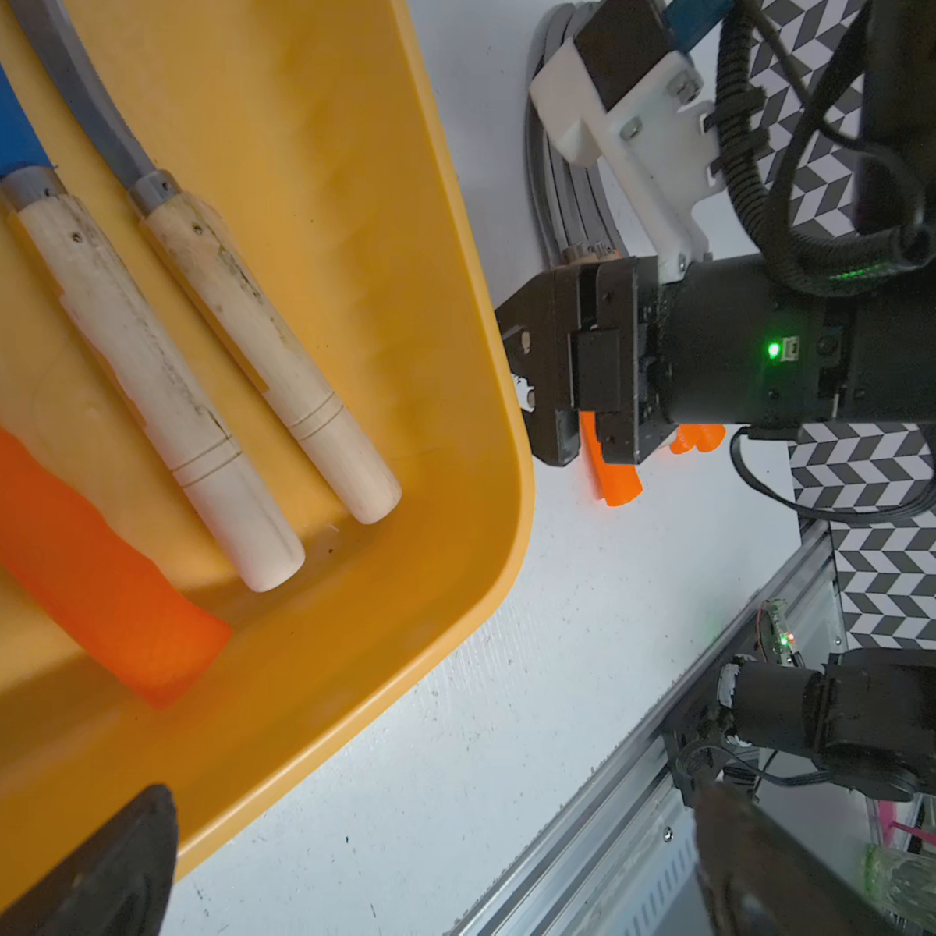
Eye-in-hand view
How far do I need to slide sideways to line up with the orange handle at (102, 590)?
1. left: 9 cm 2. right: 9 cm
1
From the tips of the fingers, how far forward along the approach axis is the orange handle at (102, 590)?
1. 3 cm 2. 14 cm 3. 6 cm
3
